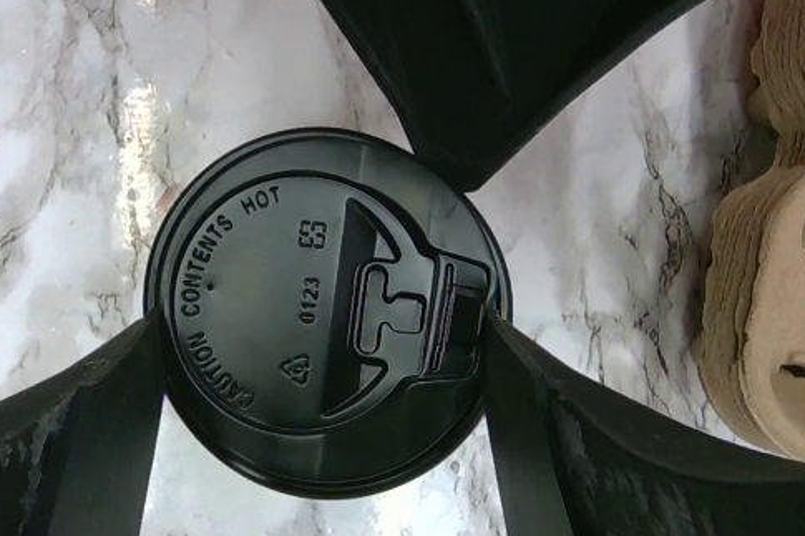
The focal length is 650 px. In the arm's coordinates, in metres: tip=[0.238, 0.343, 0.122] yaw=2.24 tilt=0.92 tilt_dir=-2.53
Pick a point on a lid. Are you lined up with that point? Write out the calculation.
Lid: at (316, 306)
Going straight down, the gripper lands at: (324, 336)
Error right in the picture: about -0.002 m
Error up in the picture: about 0.007 m
Picture right, in the arm's axes = (cos(yaw), sin(yaw)) = (cos(2.24), sin(2.24)) = (-0.620, 0.784)
Picture up, in the arm's axes = (-sin(yaw), cos(yaw)) = (-0.784, -0.620)
Move = error right * picture right + error up * picture up = -0.002 * (-0.620, 0.784) + 0.007 * (-0.784, -0.620) = (-0.004, -0.006) m
Target = tip + move = (0.238, 0.343) + (-0.004, -0.006) = (0.234, 0.337) m
Distance to move = sqrt((-0.004)^2 + (-0.006)^2) = 0.007 m
Lined up (within 0.02 m)? 0.007 < 0.02, so yes
